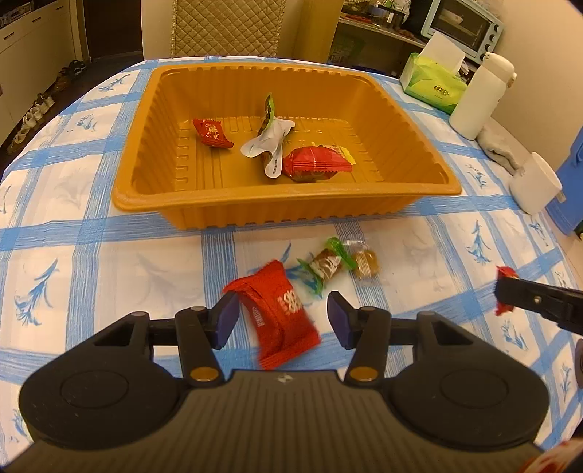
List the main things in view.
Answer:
Orange box, wrapped snacks, tissue pack, white bottle, checked tablecloth, black gripper
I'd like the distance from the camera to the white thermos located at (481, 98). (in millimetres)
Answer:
Approx. 356 mm
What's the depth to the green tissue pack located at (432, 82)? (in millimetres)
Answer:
Approx. 430 mm
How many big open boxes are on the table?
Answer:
One
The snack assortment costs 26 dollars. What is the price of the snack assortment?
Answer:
26 dollars
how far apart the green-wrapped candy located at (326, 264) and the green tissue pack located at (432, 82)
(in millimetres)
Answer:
Approx. 479 mm
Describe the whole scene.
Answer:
A black robot gripper reaches over a table covered with a blue-and-white checked cloth, with a red packet between its fingers. Behind it is an open orange box holding a few small wrapped items, and more small packets lie on the cloth. A green tissue pack and a white bottle stand toward the back right.
